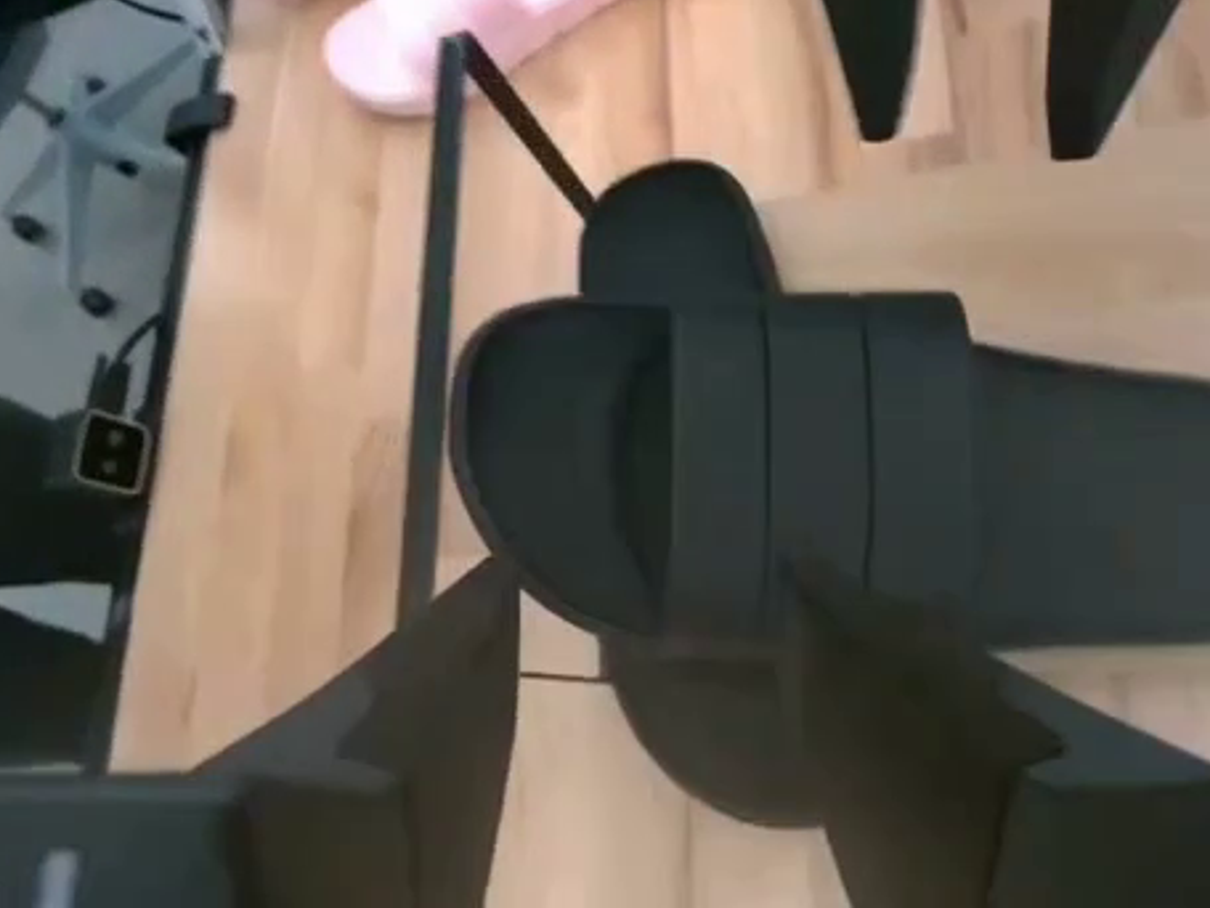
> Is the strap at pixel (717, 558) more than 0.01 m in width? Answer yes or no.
yes
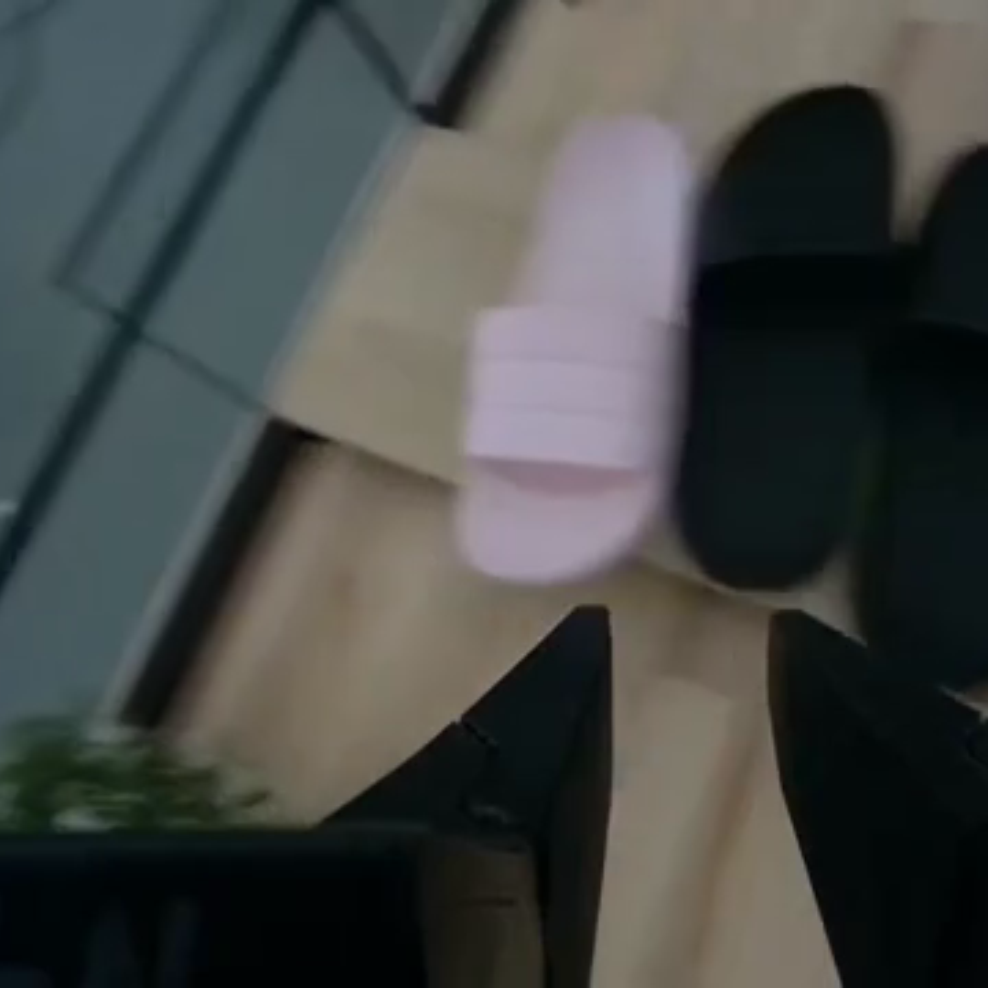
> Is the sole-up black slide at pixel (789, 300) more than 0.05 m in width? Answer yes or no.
yes
